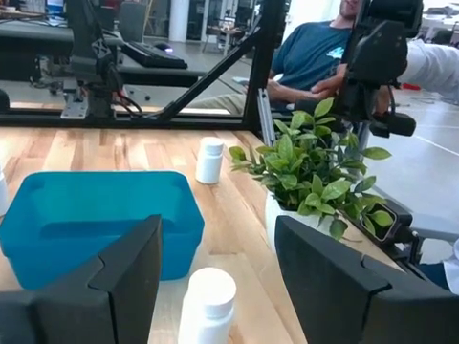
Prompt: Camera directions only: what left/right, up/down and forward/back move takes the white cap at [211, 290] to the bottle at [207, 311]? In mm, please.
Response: 4 mm left, 13 mm down, 5 mm back

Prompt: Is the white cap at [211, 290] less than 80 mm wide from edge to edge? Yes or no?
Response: yes

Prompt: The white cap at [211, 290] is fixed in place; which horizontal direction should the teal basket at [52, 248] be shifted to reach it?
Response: right

